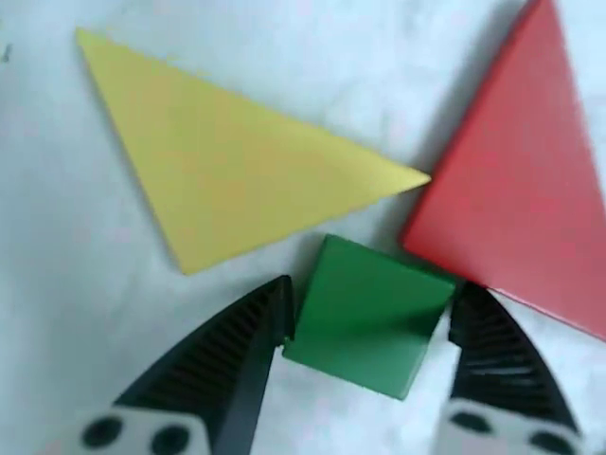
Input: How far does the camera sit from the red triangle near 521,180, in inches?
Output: 4.5
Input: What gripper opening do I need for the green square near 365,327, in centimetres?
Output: 3.5
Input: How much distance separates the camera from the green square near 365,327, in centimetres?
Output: 11.8
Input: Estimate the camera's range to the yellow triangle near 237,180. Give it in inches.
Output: 4.8
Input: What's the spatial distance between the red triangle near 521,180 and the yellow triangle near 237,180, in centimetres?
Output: 7.6
